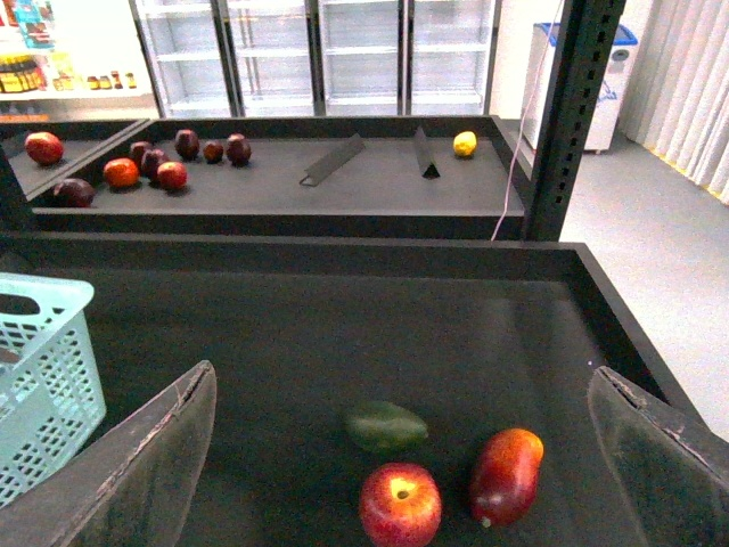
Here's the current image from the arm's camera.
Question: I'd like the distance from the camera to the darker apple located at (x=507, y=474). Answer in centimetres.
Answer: Its depth is about 46.1 cm.

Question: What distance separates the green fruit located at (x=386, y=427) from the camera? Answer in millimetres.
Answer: It's 518 mm away.

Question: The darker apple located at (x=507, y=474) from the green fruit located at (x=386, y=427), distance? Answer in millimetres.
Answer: Around 137 mm.

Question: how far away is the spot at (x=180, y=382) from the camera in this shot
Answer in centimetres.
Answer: The spot at (x=180, y=382) sits about 8.8 cm away.

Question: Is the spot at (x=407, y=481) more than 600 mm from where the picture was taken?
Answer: no

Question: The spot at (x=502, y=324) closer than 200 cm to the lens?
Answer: yes

